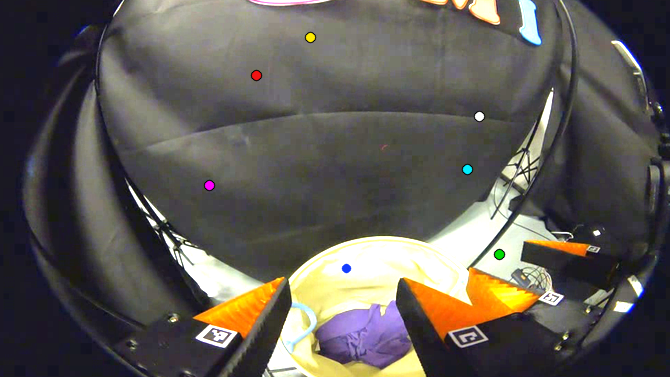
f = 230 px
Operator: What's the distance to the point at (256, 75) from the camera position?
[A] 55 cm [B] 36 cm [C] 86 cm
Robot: [B]
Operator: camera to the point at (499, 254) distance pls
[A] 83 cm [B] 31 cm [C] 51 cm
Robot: [A]
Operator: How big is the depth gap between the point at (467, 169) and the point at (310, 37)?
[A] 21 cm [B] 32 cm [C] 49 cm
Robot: [B]
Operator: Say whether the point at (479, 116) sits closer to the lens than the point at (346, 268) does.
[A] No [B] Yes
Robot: [A]
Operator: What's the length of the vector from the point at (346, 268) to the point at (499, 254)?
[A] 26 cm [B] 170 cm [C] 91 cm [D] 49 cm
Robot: [C]
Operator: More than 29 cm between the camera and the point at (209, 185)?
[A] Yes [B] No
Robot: [A]
